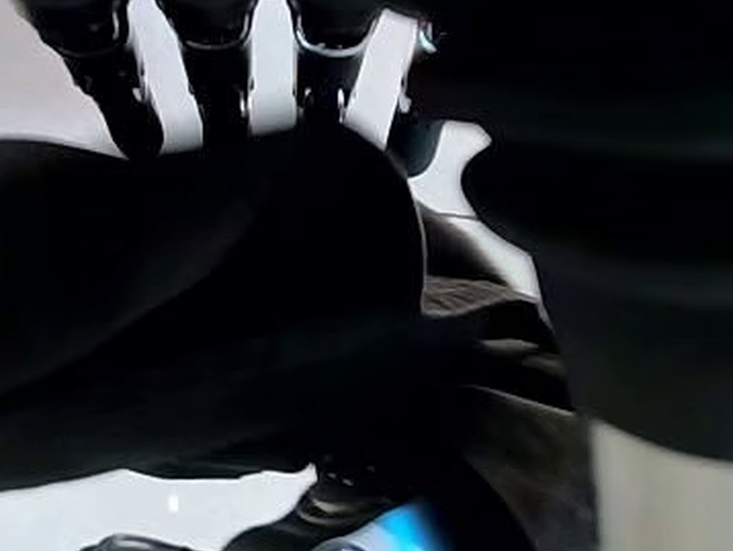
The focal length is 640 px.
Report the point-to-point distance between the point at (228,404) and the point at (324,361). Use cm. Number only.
2.8
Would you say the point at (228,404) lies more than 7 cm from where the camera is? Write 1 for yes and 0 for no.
1
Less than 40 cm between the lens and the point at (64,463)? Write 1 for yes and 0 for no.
1
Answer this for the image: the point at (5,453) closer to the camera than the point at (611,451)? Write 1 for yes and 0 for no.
0
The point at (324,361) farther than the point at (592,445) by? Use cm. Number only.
5.1
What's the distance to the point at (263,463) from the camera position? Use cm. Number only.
22.0
